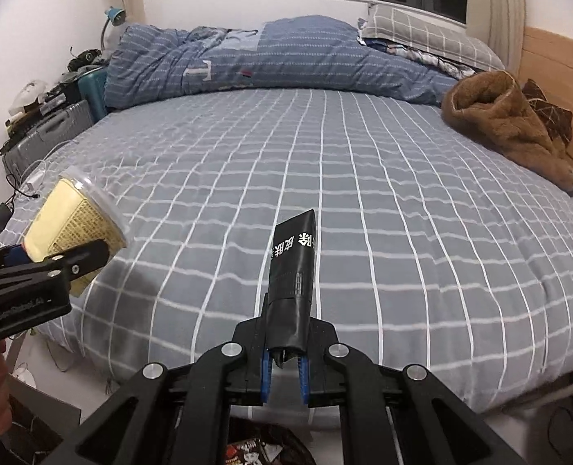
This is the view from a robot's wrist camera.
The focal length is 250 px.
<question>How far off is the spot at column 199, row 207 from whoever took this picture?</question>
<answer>around 309 millimetres</answer>
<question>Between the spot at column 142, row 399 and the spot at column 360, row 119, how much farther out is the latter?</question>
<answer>around 522 millimetres</answer>
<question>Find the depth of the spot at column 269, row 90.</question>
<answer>around 832 millimetres</answer>
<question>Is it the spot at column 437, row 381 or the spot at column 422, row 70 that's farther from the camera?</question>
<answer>the spot at column 422, row 70</answer>
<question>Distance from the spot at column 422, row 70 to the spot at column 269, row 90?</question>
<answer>around 602 millimetres</answer>
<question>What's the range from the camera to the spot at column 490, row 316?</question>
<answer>around 176 millimetres</answer>
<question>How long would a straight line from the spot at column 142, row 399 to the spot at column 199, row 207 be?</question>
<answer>around 283 millimetres</answer>
